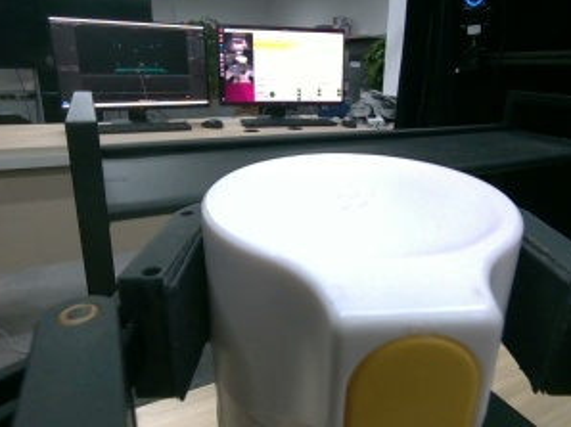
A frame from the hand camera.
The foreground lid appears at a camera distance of 6.7 centimetres.
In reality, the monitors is 34.9 centimetres wide.
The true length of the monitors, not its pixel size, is 58.4 centimetres.
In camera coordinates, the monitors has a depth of 187.1 centimetres.
